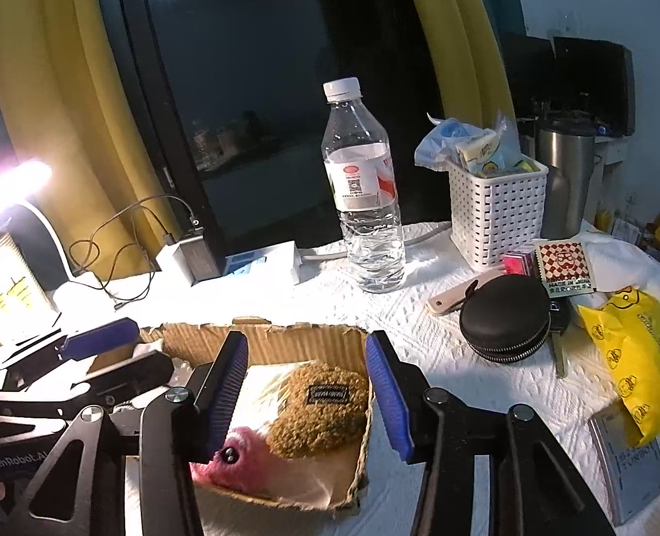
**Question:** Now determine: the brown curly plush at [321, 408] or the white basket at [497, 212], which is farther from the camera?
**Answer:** the white basket

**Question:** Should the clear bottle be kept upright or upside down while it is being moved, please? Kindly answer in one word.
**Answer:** Upright

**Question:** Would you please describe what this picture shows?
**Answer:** Black gripper jaws with blue inner pads reach over a white-covered surface holding a box of fuzzy items, a bottle, a basket and other small things beside a dark window.

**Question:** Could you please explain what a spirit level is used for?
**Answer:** It is used to check whether a surface is perfectly horizontal or vertical.

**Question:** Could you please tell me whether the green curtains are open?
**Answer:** The curtains are yellow, not green.

